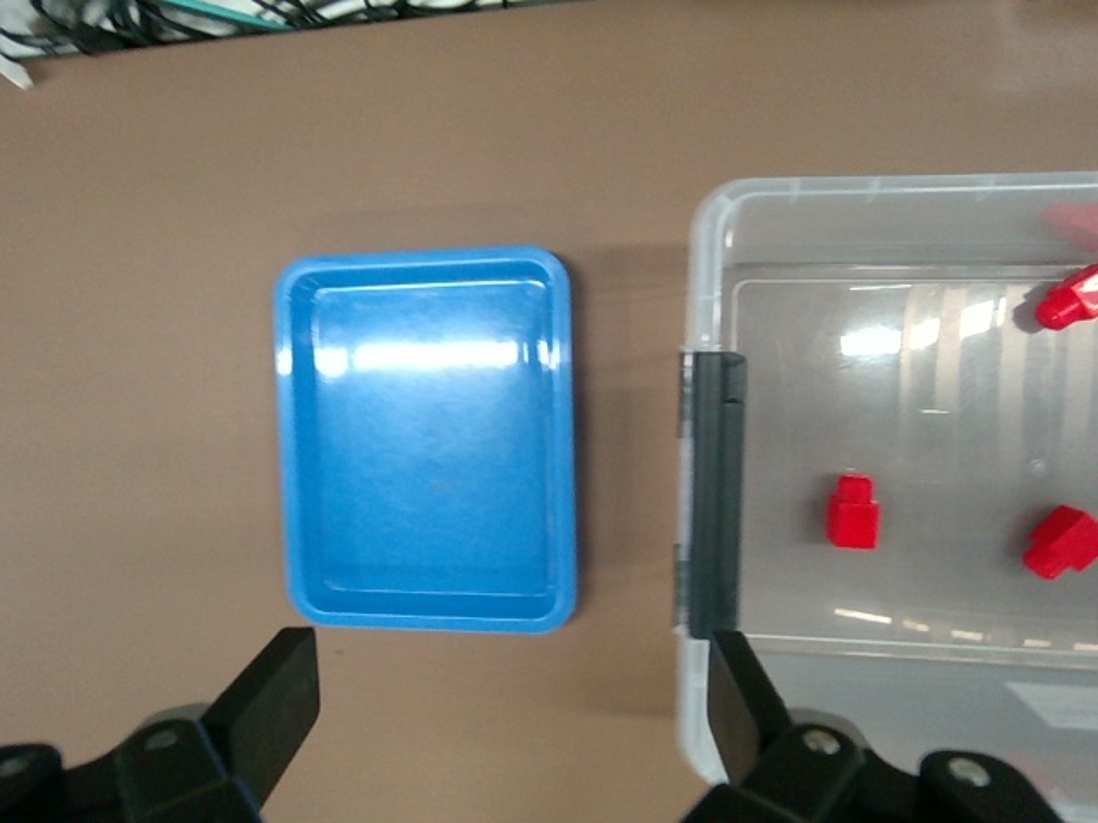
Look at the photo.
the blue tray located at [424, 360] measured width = 26.3 cm.
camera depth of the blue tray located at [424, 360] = 60.0 cm.
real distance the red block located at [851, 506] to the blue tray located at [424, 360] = 38.1 cm.
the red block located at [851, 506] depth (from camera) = 52.5 cm.
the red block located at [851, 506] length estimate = 5.9 cm.
